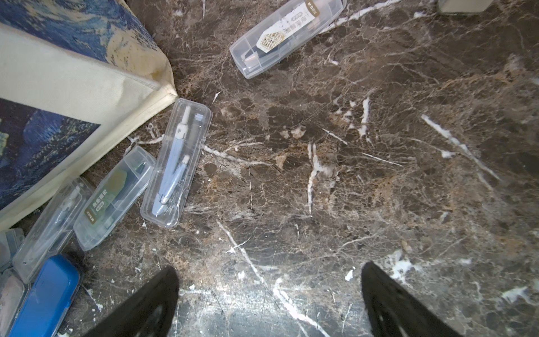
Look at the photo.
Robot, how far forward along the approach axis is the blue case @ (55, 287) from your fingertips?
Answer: 0.080m
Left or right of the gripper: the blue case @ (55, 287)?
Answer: left
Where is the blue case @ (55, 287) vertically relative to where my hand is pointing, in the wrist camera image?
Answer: 0.137m down
